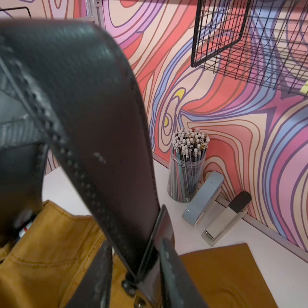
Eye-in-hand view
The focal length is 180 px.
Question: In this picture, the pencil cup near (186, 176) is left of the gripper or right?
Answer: right

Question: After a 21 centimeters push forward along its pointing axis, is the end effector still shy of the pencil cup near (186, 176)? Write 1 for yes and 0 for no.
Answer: 1

